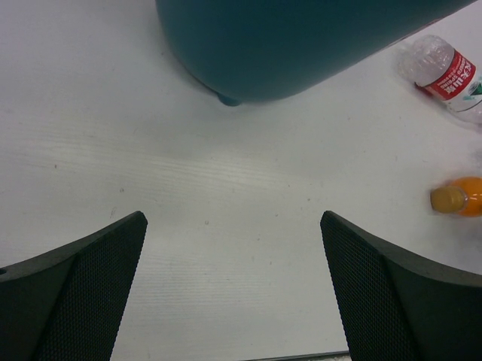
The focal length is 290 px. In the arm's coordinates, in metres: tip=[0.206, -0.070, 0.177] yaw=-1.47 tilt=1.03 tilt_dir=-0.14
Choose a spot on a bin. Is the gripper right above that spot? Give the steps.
Bin: at (302, 45)
Spot straight below the gripper: (174, 227)
Offset right in the picture ≈ 0.052 m
Offset up in the picture ≈ 0.119 m
Picture right, in the arm's axes = (cos(yaw), sin(yaw)) = (cos(-1.47), sin(-1.47)) = (0.101, -0.995)
Picture up, in the arm's axes = (-sin(yaw), cos(yaw)) = (0.995, 0.101)
Move = offset right × picture right + offset up × picture up = 0.052 × (0.101, -0.995) + 0.119 × (0.995, 0.101) = (0.124, -0.040) m
Target = tip + move = (0.206, -0.070) + (0.124, -0.040) = (0.330, -0.110) m
Length of the move = √(0.124² + (-0.040)²) = 0.130 m
Lined up (within 0.02 m)? 0.130 ≥ 0.02, so no
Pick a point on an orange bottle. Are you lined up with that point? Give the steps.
Orange bottle: at (459, 197)
Spot straight below the gripper: (174, 227)
Offset right in the picture ≈ 0.403 m
Offset up in the picture ≈ 0.042 m
Picture right, in the arm's axes = (cos(yaw), sin(yaw)) = (cos(-1.47), sin(-1.47)) = (0.101, -0.995)
Picture up, in the arm's axes = (-sin(yaw), cos(yaw)) = (0.995, 0.101)
Move = offset right × picture right + offset up × picture up = 0.403 × (0.101, -0.995) + 0.042 × (0.995, 0.101) = (0.082, -0.397) m
Target = tip + move = (0.206, -0.070) + (0.082, -0.397) = (0.288, -0.467) m
Length of the move = √(0.082² + (-0.397)²) = 0.405 m
Lined up (within 0.02 m)? 0.405 ≥ 0.02, so no
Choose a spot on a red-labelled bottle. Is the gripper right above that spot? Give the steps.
Red-labelled bottle: at (445, 68)
Spot straight below the gripper: (174, 227)
Offset right in the picture ≈ 0.363 m
Offset up in the picture ≈ 0.224 m
Picture right, in the arm's axes = (cos(yaw), sin(yaw)) = (cos(-1.47), sin(-1.47)) = (0.101, -0.995)
Picture up, in the arm's axes = (-sin(yaw), cos(yaw)) = (0.995, 0.101)
Move = offset right × picture right + offset up × picture up = 0.363 × (0.101, -0.995) + 0.224 × (0.995, 0.101) = (0.260, -0.339) m
Target = tip + move = (0.206, -0.070) + (0.260, -0.339) = (0.466, -0.409) m
Length of the move = √(0.260² + (-0.339)²) = 0.427 m
Lined up (within 0.02 m)? 0.427 ≥ 0.02, so no
